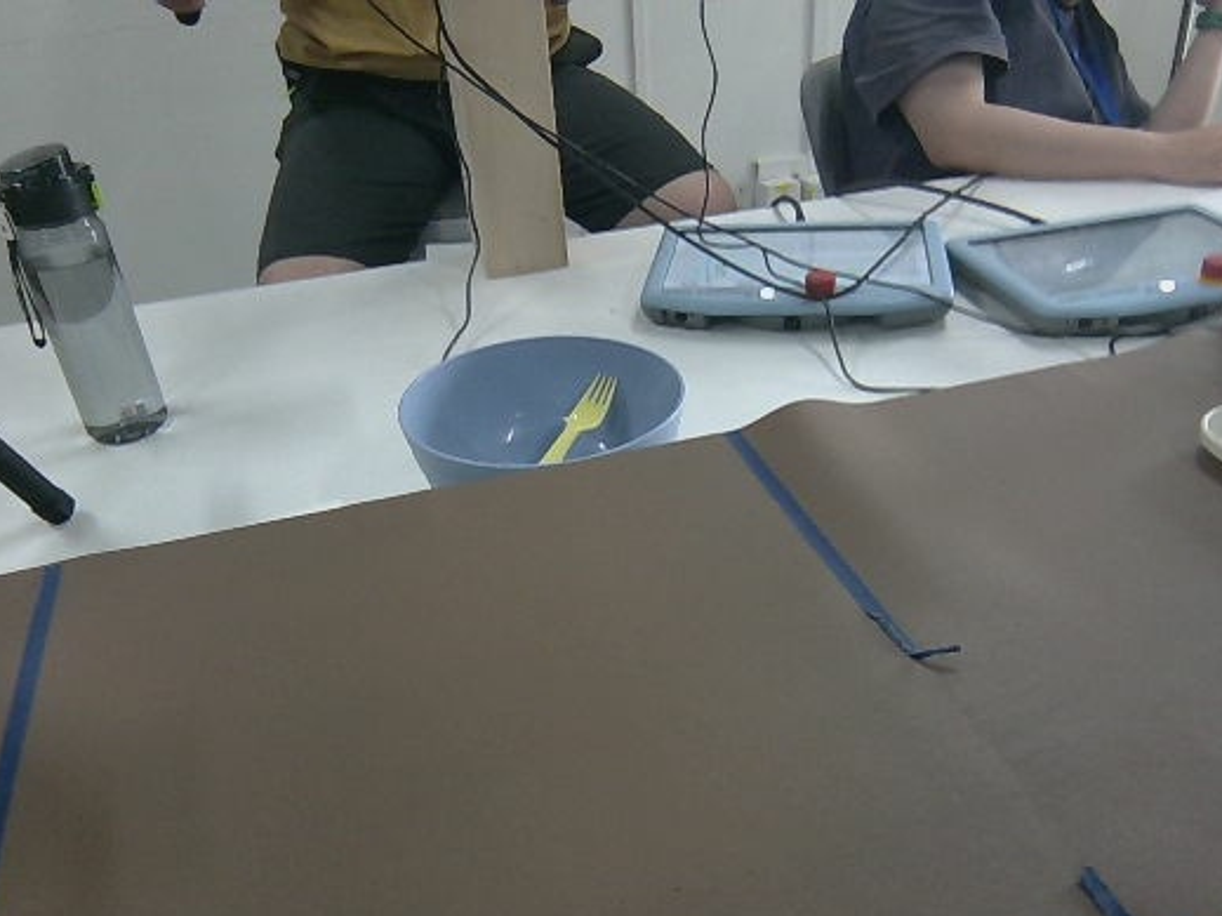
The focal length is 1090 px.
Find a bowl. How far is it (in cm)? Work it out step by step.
Pixel: (479, 417)
Opposite edges: (400, 428), (678, 375)
Size in pixels = √((678 - 400)² + (428 - 375)²) = 283 px
Actual size ≈ 19.4 cm
Distance = focal length × actual size / size in pixels = 1090 × 19.4 / 283 = 74.7 cm
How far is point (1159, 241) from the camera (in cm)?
109.6
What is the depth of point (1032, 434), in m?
0.654
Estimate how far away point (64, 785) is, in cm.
46.7
